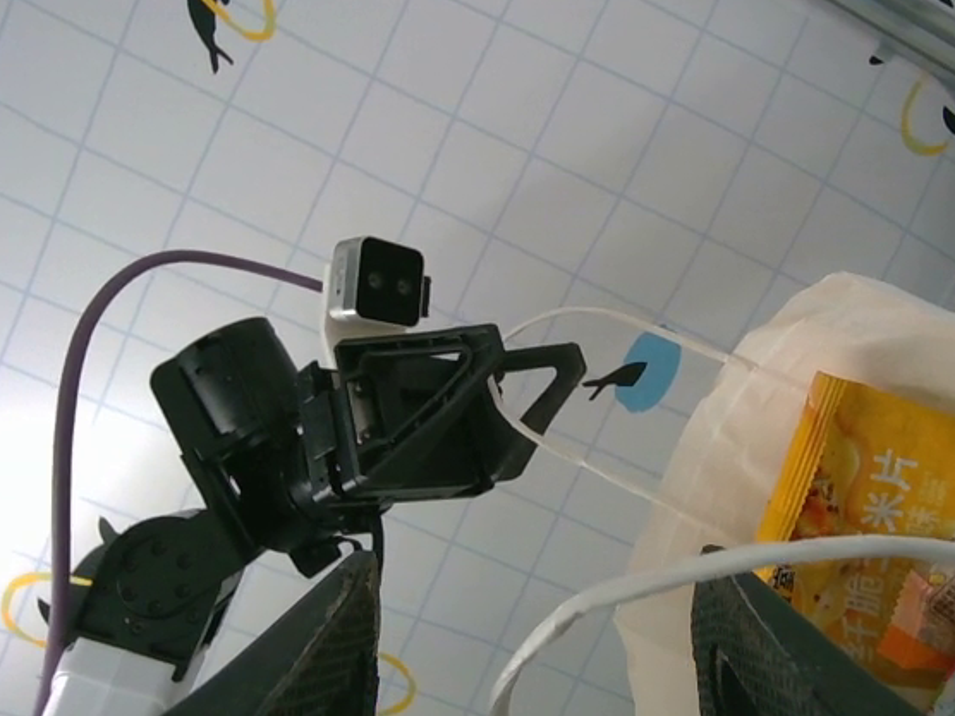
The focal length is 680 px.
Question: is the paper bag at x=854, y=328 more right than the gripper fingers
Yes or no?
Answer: Yes

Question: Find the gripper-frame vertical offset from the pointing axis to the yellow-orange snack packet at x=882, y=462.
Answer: Down: 9.2 cm

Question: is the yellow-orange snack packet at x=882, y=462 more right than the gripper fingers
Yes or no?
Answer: Yes

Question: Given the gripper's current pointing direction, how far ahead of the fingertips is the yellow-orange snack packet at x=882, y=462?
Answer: Approx. 15.5 cm

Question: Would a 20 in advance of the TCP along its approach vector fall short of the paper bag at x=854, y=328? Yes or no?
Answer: No

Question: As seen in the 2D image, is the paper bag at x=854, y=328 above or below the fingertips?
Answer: Above

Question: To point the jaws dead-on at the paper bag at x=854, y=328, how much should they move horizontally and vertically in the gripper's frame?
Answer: Right: 12.5 cm, down: 3.8 cm

